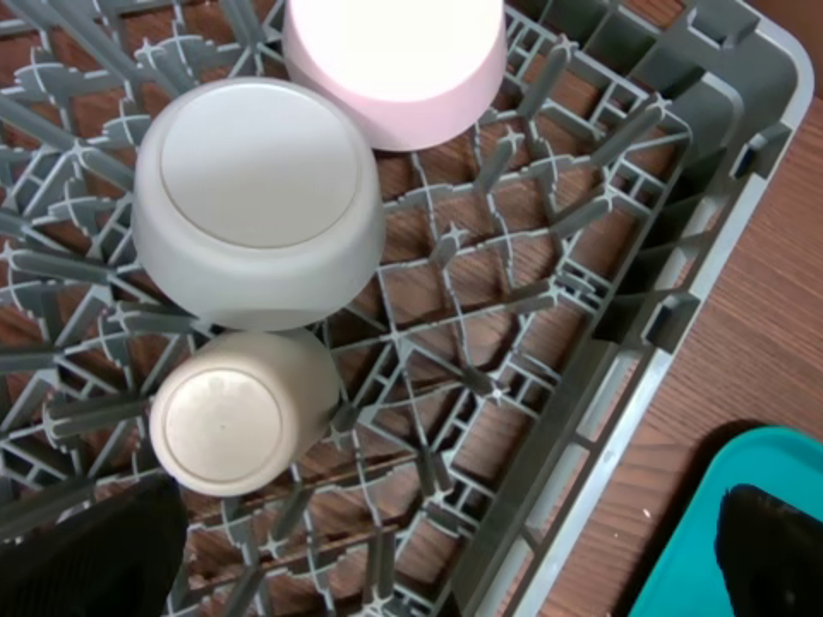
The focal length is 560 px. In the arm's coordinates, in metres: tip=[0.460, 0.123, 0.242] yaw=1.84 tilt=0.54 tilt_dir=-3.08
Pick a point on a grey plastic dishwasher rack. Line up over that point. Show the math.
Grey plastic dishwasher rack: at (684, 223)
Where the gripper would land: (401, 394)
Gap right in the picture ≈ 0.152 m
Gap up in the picture ≈ 0.097 m
Picture right, in the arm's axes = (cos(yaw), sin(yaw)) = (cos(1.84), sin(1.84)) = (-0.266, 0.964)
Picture up, in the arm's axes = (-sin(yaw), cos(yaw)) = (-0.964, -0.266)
Move = gap right × picture right + gap up × picture up = 0.152 × (-0.266, 0.964) + 0.097 × (-0.964, -0.266) = (-0.134, 0.121) m
Target = tip + move = (0.460, 0.123) + (-0.134, 0.121) = (0.326, 0.244) m
Length of the move = √((-0.134)² + 0.121²) = 0.181 m
Already lined up (within 0.02 m)? 0.181 ≥ 0.02, so no
